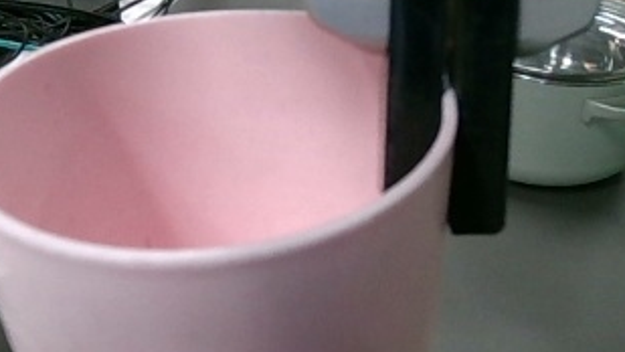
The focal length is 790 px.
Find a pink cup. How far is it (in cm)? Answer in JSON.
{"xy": [217, 292], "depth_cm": 7.8}
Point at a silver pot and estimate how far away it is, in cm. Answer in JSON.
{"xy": [585, 102], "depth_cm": 74.3}
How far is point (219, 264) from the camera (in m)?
0.08
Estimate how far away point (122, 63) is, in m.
0.13
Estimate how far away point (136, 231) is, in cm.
13.9
